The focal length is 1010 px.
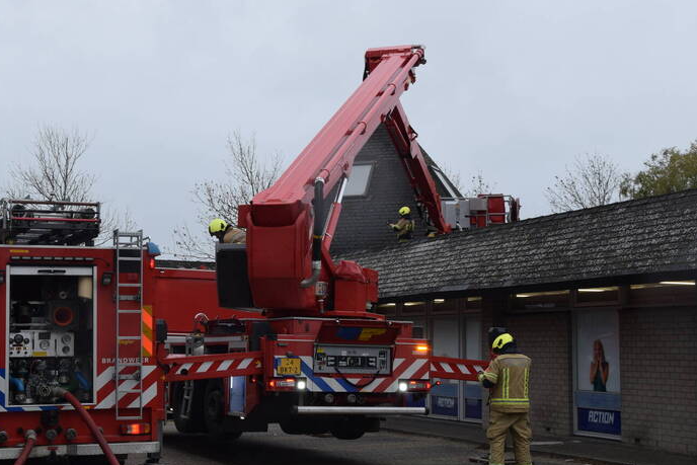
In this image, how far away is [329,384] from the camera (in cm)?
1247

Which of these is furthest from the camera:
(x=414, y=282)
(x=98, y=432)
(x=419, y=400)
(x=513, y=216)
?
(x=513, y=216)

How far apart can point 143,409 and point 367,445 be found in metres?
6.24

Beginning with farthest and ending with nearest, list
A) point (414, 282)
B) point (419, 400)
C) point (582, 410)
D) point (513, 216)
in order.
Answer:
1. point (513, 216)
2. point (414, 282)
3. point (582, 410)
4. point (419, 400)

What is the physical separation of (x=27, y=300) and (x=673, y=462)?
8.34 m

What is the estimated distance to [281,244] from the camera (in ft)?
38.8

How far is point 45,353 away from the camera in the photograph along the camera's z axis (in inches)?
408

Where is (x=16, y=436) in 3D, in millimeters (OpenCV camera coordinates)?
(-3265, 2008, 9791)

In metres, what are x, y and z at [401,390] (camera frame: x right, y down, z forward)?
(0.67, 2.01, 12.97)

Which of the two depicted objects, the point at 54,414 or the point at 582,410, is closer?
the point at 54,414

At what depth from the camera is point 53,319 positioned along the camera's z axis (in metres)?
10.4

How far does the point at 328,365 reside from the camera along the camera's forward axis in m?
12.5

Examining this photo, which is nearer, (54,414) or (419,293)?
(54,414)

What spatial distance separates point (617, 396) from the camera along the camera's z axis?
15.5 meters

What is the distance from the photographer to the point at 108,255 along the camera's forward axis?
10.3m

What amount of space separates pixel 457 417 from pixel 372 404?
6996 millimetres

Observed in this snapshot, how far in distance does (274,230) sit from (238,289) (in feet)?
4.23

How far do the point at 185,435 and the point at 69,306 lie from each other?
7105 millimetres

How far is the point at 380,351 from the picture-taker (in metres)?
12.9

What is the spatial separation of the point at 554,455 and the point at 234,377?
4774 millimetres

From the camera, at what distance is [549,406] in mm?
16805

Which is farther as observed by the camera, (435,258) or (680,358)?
(435,258)

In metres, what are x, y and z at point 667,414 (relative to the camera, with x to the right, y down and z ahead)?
(4.42, 2.54, 14.42)
